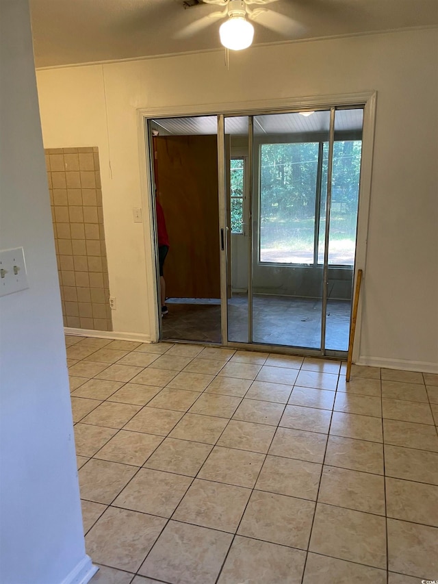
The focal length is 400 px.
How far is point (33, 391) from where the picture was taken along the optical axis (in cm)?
119

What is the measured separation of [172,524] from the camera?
168cm

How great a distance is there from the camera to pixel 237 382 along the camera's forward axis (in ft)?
9.67

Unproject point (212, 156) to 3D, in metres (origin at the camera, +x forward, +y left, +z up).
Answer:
(4.62, 0.08, 1.57)

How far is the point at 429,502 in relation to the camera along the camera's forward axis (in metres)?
1.77

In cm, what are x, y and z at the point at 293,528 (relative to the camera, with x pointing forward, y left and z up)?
(165, -31, -97)

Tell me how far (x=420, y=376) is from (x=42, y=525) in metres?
2.71

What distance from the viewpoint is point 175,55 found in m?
3.12

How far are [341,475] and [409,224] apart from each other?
1859 mm

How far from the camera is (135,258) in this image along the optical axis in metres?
3.64

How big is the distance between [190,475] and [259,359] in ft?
5.00

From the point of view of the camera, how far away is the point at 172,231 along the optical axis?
5000mm

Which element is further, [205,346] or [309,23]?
[205,346]

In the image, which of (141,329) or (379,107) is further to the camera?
(141,329)

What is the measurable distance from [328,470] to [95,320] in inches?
105

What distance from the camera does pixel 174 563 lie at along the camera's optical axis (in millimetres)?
1502

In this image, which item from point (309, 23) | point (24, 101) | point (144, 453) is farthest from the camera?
point (309, 23)

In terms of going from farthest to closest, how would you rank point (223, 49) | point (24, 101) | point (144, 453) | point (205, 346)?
point (205, 346) > point (223, 49) > point (144, 453) > point (24, 101)

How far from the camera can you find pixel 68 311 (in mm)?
3990

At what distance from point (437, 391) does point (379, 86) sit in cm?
216

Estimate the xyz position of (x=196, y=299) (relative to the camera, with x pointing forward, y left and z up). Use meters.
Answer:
(5.23, 0.30, -0.10)

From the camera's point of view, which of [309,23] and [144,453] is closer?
[144,453]

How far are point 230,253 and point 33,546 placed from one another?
2622 millimetres
